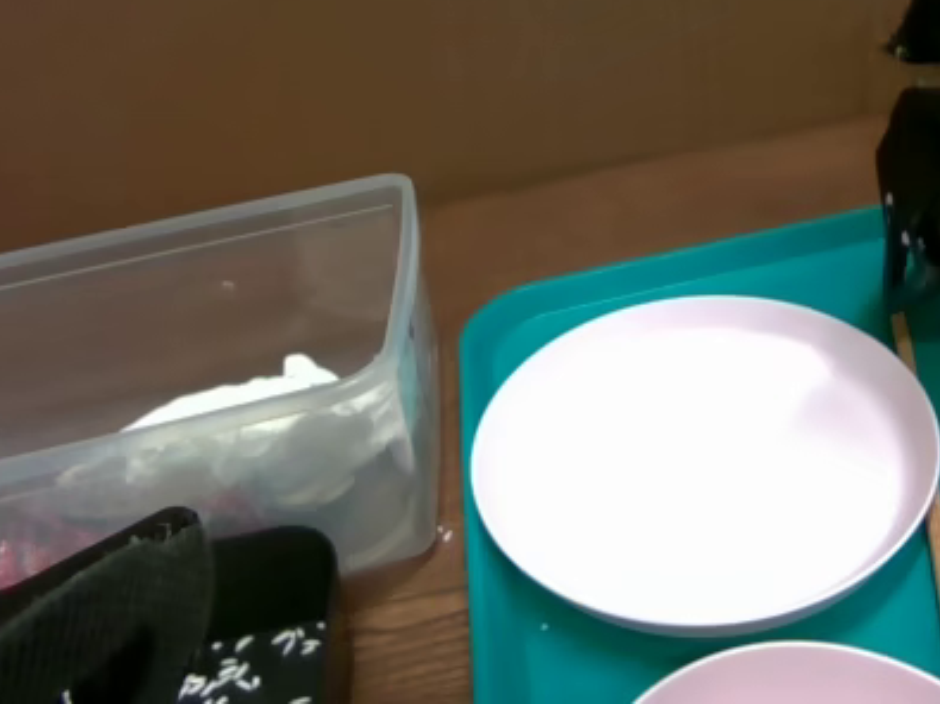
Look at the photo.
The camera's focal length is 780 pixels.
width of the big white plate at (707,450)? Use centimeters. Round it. Roughly 18 cm.
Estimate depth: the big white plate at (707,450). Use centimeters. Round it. Roughly 33 cm.
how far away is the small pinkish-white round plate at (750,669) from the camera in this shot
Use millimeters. Roughly 201 mm.
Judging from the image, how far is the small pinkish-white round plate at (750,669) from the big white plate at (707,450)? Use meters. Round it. Roughly 0.13 m.
